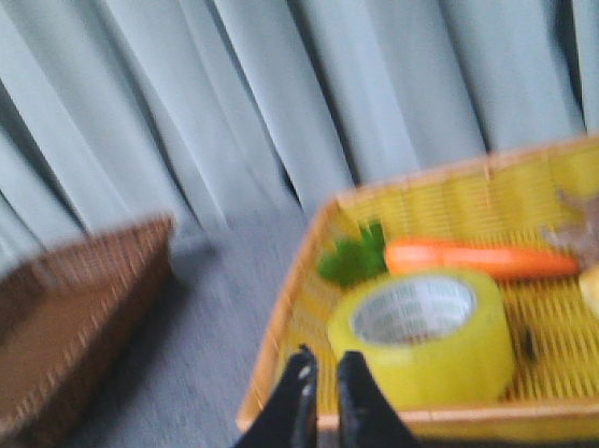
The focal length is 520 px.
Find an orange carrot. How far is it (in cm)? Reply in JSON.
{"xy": [408, 255], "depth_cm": 43.3}
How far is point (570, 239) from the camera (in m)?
0.394
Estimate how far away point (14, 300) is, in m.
0.649
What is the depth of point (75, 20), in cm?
63.1
